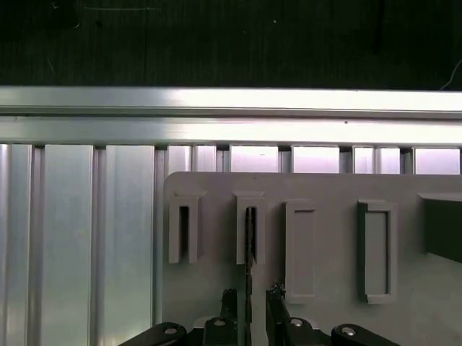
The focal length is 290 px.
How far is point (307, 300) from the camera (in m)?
0.17
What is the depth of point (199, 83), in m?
1.01
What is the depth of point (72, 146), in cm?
18.2
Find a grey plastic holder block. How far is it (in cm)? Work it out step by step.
Pixel: (177, 243)
Edges: (169, 229), (200, 229)
Apparent span = 200 - 169 = 31 px
Actual span: about 1.7 cm
Depth = focal length * actual span / apparent span = 290 * 1.7 / 31 = 15.9 cm
